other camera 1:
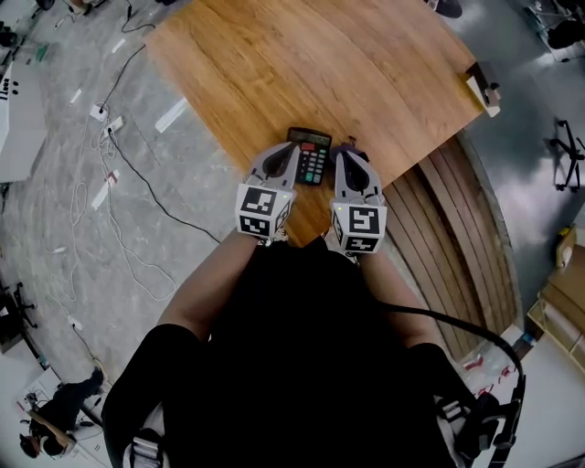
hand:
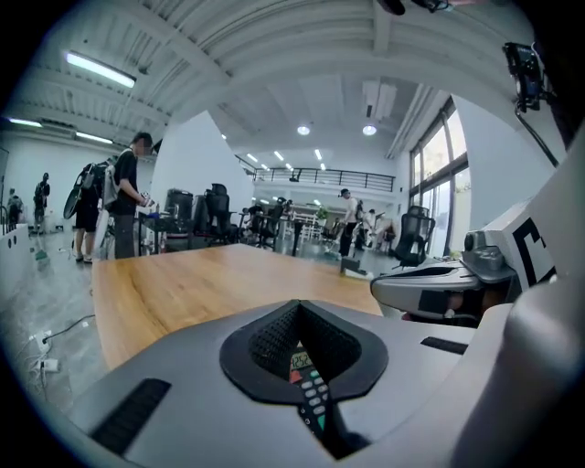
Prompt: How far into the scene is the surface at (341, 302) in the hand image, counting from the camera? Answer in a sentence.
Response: From the look of it, the surface at (341, 302) in the hand image is 1.5 ft from the camera.

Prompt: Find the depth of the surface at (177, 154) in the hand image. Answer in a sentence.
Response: Relative to the camera, the surface at (177, 154) in the hand image sits at a depth of 7.3 ft.

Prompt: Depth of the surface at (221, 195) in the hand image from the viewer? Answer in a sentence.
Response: The scene depth at the surface at (221, 195) in the hand image is 6.2 ft.

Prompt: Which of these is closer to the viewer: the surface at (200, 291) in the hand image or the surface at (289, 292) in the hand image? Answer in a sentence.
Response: Out of the surface at (200, 291) in the hand image and the surface at (289, 292) in the hand image, closest to the camera is the surface at (200, 291) in the hand image.

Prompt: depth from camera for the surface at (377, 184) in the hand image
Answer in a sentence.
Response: The range from the camera to the surface at (377, 184) in the hand image is 18.5 ft.

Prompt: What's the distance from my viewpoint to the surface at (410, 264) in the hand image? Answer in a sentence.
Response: The surface at (410, 264) in the hand image has a depth from the camera of 5.3 ft.

